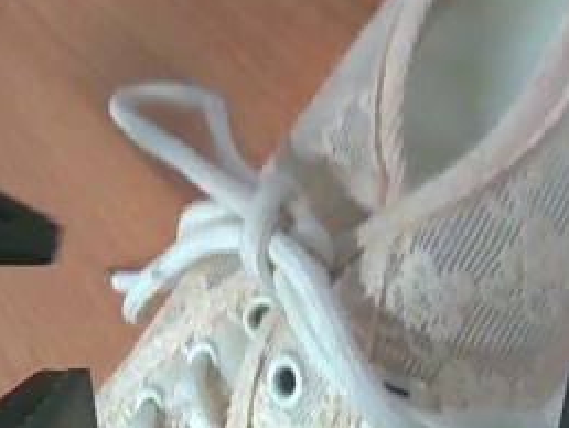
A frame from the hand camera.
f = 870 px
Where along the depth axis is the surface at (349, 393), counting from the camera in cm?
13.9 cm.
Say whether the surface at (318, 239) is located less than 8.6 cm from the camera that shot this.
Nope.
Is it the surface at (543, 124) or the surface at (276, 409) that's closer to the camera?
The surface at (543, 124).
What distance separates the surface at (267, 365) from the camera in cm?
15.6 cm.
